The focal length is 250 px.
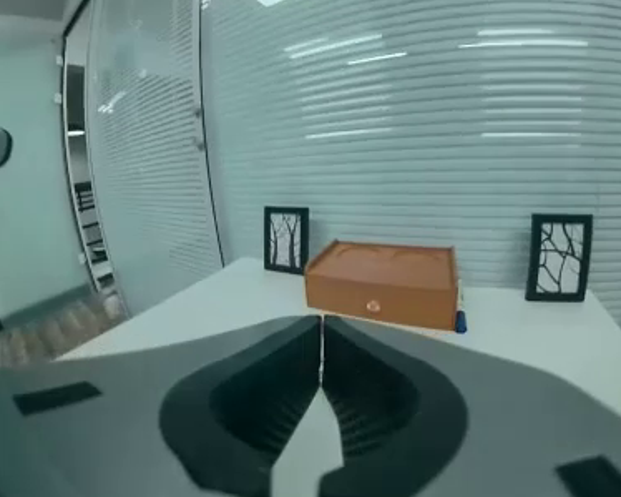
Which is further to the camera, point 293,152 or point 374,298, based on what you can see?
point 293,152

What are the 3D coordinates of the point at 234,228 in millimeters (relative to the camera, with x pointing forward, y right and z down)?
(695, -213, -52)

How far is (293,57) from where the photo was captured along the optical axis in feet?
1.448

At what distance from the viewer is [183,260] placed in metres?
0.890

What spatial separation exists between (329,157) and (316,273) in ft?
0.782

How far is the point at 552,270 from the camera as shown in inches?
12.92

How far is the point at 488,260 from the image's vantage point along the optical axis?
1.342 ft

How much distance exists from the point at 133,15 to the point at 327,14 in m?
0.979

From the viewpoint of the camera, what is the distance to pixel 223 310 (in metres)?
0.466

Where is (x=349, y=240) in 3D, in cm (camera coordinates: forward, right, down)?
(53.6, 8.3, -1.7)

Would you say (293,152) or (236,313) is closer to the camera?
(236,313)

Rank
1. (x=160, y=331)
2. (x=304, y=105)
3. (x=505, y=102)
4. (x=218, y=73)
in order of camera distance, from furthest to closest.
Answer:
(x=218, y=73) → (x=304, y=105) → (x=160, y=331) → (x=505, y=102)

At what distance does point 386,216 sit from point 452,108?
0.237m

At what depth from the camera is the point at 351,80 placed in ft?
1.338

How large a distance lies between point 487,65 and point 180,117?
32.11 inches

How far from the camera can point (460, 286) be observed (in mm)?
443

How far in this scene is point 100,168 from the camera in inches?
43.58

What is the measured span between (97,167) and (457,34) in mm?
1684

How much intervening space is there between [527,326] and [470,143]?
31.0 cm

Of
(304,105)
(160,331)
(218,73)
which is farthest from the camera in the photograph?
(218,73)

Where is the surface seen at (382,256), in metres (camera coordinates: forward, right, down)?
(0.452, 0.131, 0.018)

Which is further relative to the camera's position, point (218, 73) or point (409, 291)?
point (218, 73)

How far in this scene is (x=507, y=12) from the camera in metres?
0.230
